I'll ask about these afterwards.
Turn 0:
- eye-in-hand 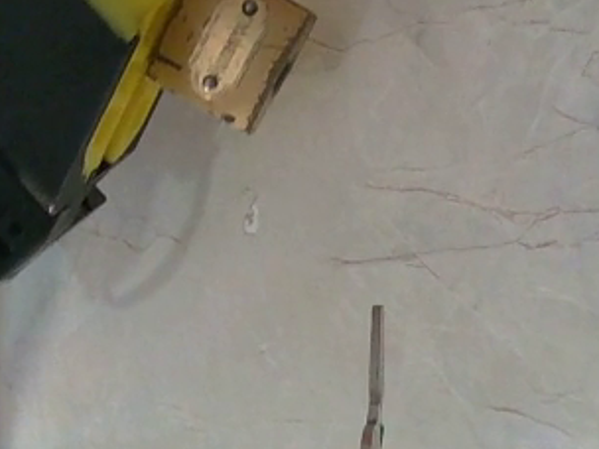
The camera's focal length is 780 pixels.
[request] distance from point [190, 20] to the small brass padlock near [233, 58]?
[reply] About 1.2 cm.
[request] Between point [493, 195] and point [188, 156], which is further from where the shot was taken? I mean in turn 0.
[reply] Point [188, 156].
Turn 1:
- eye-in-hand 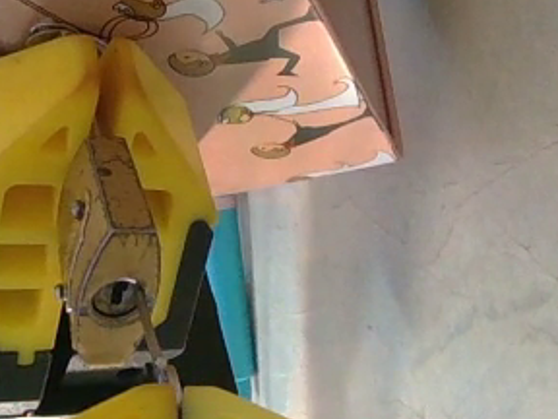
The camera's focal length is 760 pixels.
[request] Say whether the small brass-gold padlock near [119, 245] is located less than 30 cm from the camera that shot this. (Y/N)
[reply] Y.
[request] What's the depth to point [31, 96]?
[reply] About 12.6 cm.
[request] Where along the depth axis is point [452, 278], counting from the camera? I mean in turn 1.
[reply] About 27.4 cm.
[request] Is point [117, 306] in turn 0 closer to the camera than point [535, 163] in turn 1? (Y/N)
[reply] N.
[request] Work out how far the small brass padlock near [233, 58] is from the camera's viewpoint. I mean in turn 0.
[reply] About 16.3 cm.
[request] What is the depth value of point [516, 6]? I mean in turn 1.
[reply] About 21.7 cm.
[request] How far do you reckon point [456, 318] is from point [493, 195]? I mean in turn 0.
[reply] About 2.8 cm.
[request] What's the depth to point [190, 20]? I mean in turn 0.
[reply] About 16.2 cm.
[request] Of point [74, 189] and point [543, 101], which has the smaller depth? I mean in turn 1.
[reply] Point [74, 189].
